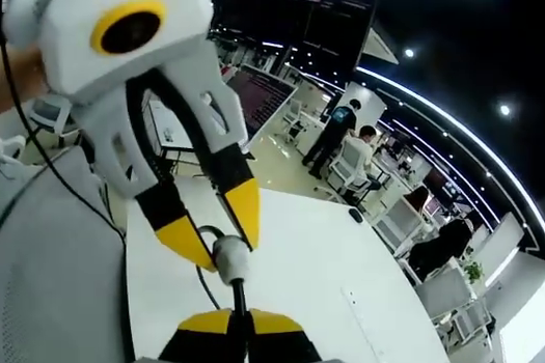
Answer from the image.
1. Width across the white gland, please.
2.1 cm.
